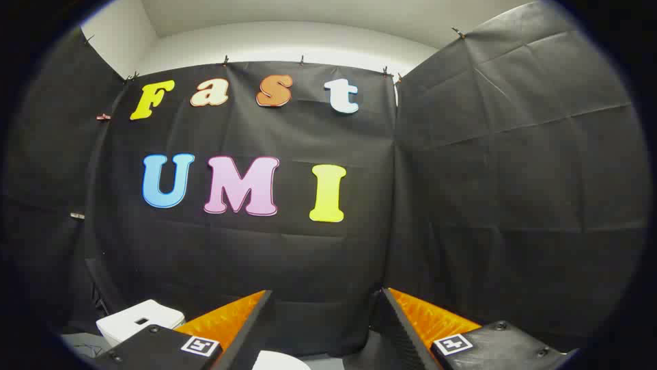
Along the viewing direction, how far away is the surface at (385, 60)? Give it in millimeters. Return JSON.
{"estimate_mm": 1436}
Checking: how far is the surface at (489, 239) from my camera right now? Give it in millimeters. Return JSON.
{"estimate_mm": 596}
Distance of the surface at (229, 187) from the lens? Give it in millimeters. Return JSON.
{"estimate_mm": 976}
